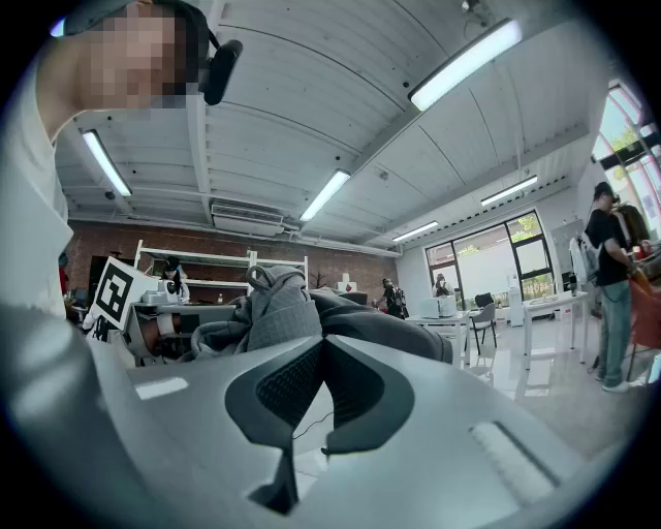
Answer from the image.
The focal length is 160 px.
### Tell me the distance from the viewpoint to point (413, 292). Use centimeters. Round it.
489 cm

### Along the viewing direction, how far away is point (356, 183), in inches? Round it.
92 in

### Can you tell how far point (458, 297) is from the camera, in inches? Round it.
150 in

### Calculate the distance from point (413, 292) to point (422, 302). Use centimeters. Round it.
333 cm

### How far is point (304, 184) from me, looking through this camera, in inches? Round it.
91 in

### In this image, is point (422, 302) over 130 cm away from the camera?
yes

